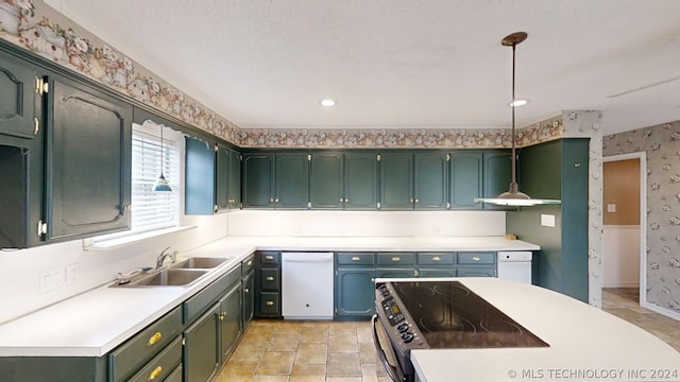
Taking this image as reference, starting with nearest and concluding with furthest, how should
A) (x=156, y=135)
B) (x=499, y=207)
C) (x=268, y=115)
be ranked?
(x=156, y=135) → (x=268, y=115) → (x=499, y=207)

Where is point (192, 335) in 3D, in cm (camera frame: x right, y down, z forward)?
(-98, 96, 187)

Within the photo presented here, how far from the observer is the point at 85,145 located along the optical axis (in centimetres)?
143

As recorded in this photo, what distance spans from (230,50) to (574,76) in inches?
97.7

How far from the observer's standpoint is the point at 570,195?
2.96 m

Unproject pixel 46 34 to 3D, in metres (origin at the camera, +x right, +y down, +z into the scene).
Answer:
(-1.35, -0.72, 1.29)

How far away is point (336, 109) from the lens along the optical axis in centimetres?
297

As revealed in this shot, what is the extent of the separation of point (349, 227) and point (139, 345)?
2803 mm

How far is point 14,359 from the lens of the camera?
1.17m

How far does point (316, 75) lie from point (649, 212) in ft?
15.1

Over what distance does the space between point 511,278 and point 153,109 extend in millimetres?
3910

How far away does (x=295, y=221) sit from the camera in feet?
12.9

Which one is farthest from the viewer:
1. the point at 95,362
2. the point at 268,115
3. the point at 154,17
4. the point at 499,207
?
the point at 499,207

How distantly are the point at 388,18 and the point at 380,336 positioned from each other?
1.71 metres

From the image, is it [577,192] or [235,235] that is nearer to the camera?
[577,192]

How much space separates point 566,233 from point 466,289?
1837 millimetres

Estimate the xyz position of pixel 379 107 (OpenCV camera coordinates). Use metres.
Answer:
(0.41, -0.86, 2.89)

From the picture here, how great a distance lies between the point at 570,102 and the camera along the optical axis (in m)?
2.72

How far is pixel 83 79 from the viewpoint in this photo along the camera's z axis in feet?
4.71

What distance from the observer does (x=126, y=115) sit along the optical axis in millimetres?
1721

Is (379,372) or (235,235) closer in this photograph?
(379,372)

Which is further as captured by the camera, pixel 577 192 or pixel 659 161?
pixel 659 161

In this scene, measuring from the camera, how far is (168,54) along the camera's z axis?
1.80 metres
